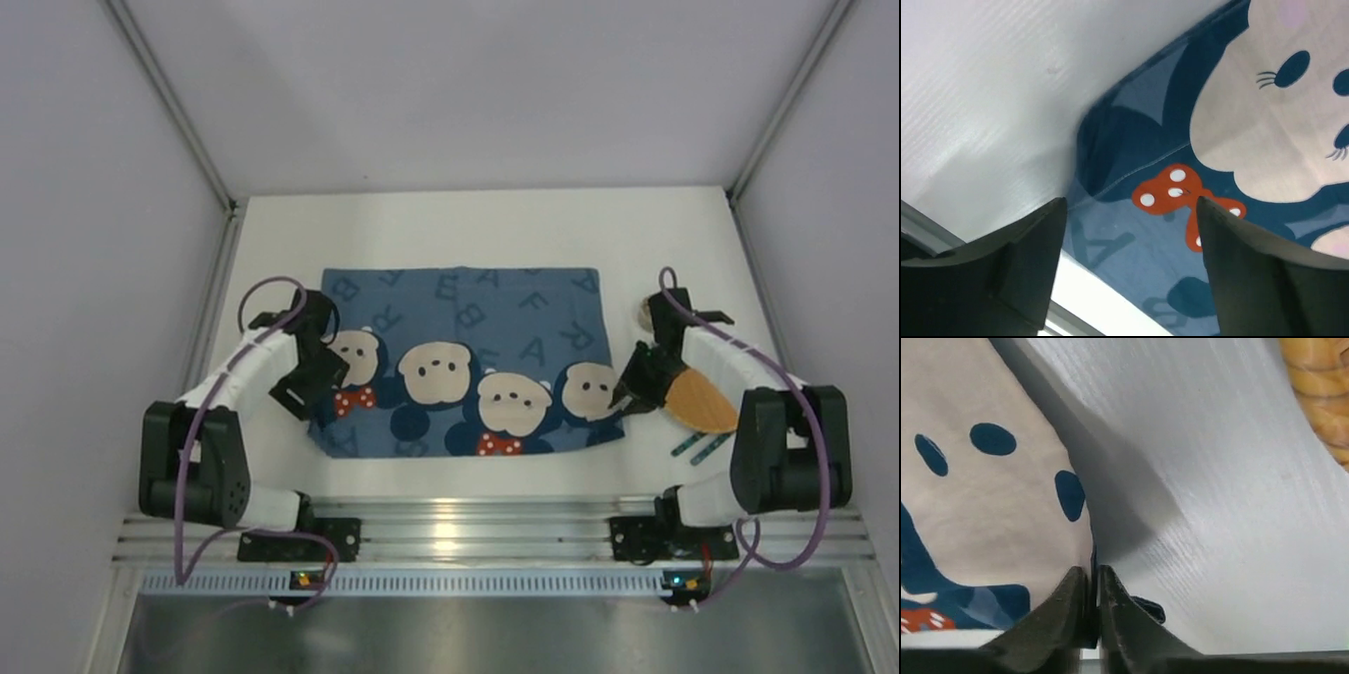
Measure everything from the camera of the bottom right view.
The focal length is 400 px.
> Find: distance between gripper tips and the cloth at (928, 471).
7.8 cm
